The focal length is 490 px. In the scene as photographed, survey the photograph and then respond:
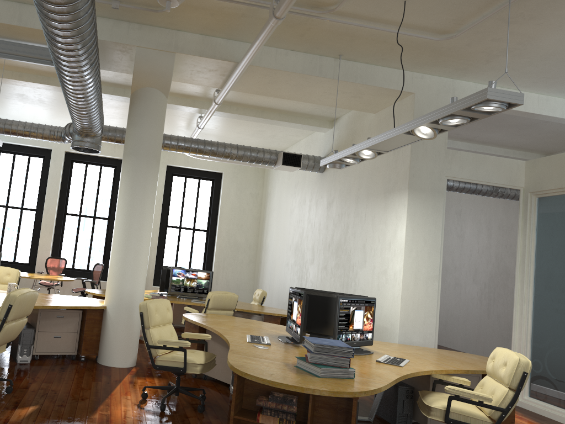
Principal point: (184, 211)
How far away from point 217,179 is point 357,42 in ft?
25.2

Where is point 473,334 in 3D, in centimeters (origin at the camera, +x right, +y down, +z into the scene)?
(679, 289, 1151)

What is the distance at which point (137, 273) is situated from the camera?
21.1 ft

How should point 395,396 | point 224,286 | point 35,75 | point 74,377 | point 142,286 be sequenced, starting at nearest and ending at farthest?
point 395,396, point 74,377, point 142,286, point 35,75, point 224,286

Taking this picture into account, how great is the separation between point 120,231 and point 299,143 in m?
6.15

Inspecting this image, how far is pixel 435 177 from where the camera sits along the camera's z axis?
268 inches

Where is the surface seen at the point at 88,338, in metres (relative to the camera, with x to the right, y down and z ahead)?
(-1.26, 1.65, 6.39)

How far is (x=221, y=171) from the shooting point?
13.5m

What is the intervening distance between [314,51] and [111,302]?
4.30 meters

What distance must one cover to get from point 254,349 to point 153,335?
106 centimetres

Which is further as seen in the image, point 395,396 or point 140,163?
point 140,163

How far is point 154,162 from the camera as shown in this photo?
6.62m

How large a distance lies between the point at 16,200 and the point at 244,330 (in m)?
14.7

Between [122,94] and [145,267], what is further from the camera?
[122,94]

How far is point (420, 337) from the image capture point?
6.60m

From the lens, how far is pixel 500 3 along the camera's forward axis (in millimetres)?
5031

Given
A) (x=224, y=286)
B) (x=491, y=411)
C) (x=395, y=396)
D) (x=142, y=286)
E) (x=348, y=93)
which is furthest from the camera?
(x=224, y=286)

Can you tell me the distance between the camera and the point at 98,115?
24.1 ft

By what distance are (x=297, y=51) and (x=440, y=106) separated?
2.20 metres

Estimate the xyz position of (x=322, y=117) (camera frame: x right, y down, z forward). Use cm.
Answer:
(264, -180, 938)

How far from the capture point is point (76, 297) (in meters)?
7.09

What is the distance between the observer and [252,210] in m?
13.6

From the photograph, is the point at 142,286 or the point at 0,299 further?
the point at 142,286
